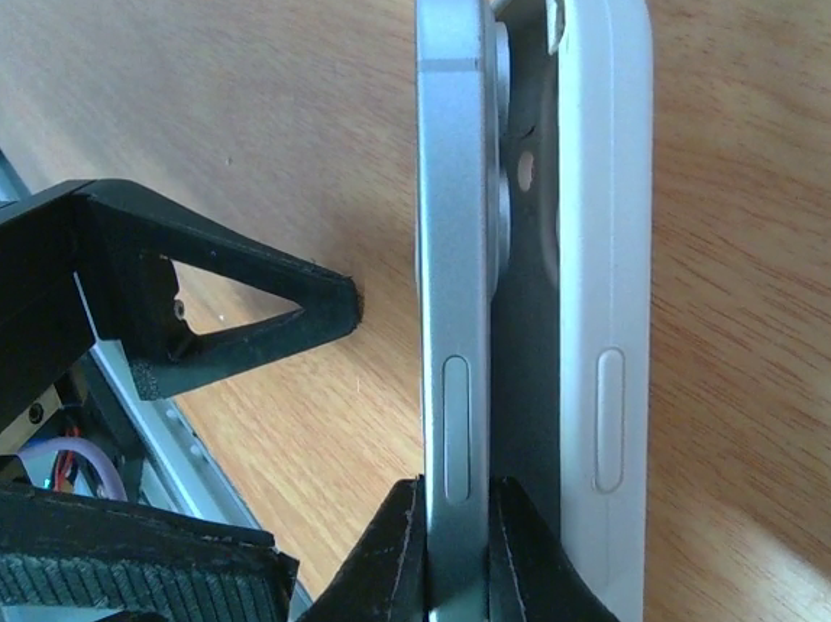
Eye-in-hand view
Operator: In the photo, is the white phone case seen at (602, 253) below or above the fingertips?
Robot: Above.
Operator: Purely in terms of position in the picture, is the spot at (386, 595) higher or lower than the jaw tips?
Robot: Lower.
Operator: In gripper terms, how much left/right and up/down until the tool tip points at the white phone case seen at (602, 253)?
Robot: 0.7in to the right / 1.9in up.
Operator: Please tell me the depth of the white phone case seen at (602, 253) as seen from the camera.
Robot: 2.6in.
